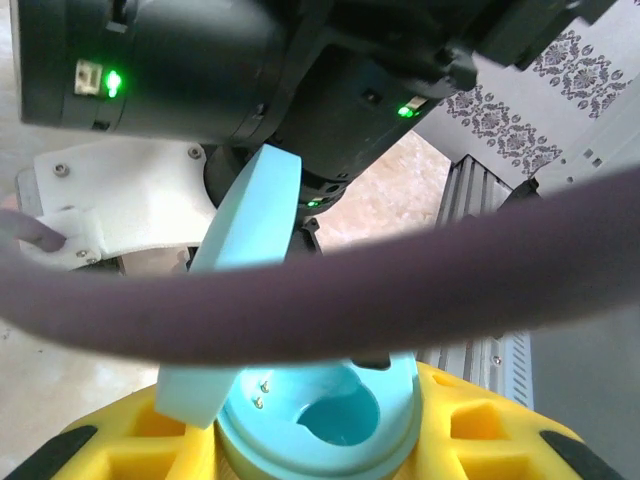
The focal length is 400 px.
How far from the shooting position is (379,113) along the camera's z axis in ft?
0.407

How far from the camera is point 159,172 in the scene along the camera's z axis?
169 millimetres

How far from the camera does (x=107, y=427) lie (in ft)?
0.206

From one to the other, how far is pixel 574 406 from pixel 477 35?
48.1 centimetres

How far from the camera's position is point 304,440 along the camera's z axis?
0.202 ft

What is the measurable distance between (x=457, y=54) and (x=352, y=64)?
3.1 cm

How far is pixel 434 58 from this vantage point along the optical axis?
11.6 centimetres

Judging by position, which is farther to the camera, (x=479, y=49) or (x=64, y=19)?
(x=479, y=49)

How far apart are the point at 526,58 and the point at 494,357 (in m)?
0.376

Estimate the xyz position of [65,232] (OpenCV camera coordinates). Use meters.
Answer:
(-0.095, -0.004, 0.150)

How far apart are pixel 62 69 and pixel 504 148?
759mm

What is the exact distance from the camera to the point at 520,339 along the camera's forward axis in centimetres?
46.1

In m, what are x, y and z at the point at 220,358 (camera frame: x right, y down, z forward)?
(-0.013, 0.017, 0.057)

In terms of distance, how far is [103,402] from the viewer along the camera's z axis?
22.0 cm

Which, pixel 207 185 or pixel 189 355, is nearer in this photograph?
pixel 189 355

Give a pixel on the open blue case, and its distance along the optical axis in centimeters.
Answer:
(301, 411), 7.4 centimeters

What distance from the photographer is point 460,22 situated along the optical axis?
95mm

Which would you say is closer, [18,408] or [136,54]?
[136,54]
